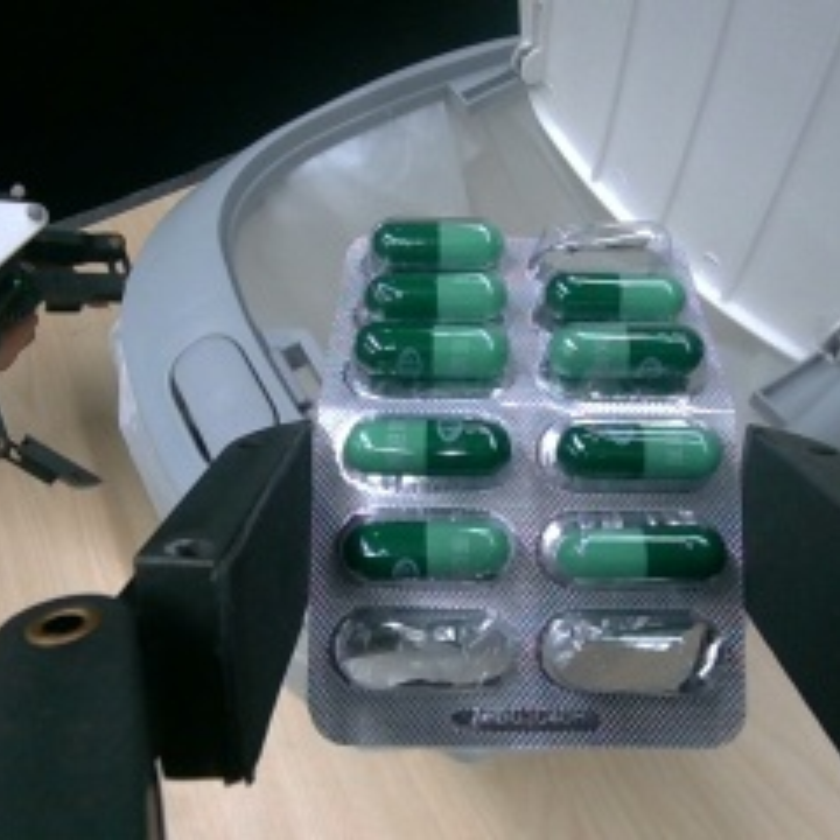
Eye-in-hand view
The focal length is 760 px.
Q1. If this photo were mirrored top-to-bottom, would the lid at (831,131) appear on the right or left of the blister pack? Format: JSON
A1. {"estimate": "right"}

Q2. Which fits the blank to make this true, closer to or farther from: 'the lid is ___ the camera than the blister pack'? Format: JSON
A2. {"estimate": "farther from"}

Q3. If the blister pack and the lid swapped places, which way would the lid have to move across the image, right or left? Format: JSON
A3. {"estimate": "left"}

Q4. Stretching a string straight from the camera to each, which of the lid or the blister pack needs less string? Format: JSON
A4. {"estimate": "the blister pack"}

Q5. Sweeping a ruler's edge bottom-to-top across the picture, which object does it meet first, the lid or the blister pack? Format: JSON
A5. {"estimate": "the blister pack"}

